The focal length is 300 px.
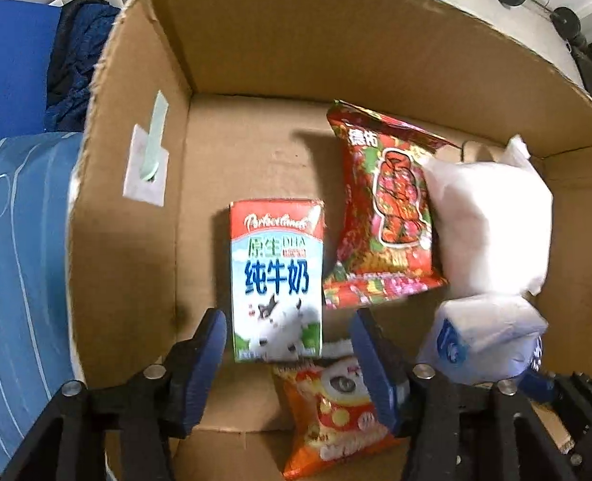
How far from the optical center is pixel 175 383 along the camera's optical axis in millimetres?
70

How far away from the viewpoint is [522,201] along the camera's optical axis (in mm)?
142

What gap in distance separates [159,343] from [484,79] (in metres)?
0.232

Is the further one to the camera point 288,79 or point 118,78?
point 288,79

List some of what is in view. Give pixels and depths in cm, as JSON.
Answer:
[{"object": "milk carton", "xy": [277, 279], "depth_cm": 14.6}, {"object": "orange panda snack bag", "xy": [333, 419], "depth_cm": 14.0}, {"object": "red floral packet", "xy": [384, 207], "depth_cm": 14.6}, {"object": "white soft bag", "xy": [492, 217], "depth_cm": 14.0}, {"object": "cardboard box", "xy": [284, 39], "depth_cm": 11.4}]

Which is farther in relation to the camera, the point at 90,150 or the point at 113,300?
the point at 113,300

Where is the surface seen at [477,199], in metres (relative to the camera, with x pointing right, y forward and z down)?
(0.101, 0.142, -0.022)

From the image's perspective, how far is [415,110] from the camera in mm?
175

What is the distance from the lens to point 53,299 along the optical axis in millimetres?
154

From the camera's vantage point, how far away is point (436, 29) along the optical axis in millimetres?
95

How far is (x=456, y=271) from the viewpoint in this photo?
16.3 centimetres

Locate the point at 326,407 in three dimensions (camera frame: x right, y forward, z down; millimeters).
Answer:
(17, 141, 90)

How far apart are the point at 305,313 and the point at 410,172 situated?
0.315 feet

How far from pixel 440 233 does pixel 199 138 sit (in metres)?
0.160

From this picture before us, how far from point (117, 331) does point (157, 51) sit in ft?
0.385

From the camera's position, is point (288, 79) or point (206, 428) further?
point (206, 428)

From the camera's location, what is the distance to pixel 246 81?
0.501ft

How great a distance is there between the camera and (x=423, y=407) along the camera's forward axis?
0.063 metres
